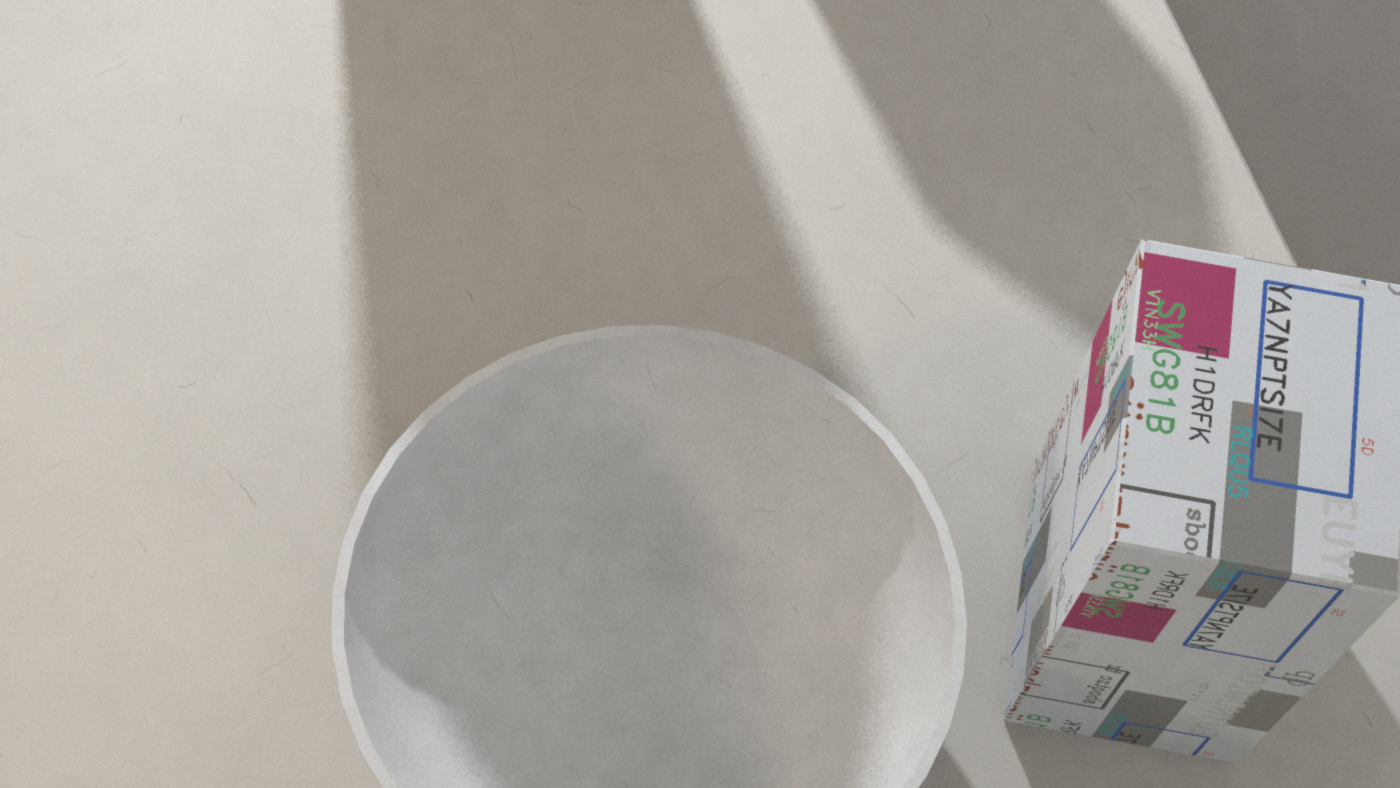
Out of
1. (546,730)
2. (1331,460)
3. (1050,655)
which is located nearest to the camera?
(1331,460)

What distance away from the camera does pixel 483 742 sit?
2.005ft

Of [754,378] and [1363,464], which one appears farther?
[754,378]

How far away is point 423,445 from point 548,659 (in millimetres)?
72

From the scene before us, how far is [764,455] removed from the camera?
0.630m

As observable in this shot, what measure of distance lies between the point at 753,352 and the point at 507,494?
0.079 metres

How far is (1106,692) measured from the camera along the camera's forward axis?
0.597 metres

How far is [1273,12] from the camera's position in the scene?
4.193 feet

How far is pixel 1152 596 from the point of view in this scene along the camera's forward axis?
533 millimetres

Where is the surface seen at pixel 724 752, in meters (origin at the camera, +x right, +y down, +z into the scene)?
(0.007, 0.096, 0.620)

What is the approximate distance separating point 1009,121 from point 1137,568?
0.753 ft

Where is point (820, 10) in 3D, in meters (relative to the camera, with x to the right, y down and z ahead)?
(0.038, -0.121, 0.726)

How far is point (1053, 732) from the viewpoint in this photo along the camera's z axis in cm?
63.1

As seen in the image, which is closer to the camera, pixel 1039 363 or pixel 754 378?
pixel 754 378

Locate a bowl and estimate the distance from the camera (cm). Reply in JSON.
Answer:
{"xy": [648, 579], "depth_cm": 63.9}

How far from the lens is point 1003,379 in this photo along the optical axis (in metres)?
0.676

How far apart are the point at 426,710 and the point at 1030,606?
16.3cm

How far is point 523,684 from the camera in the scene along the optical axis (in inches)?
24.58
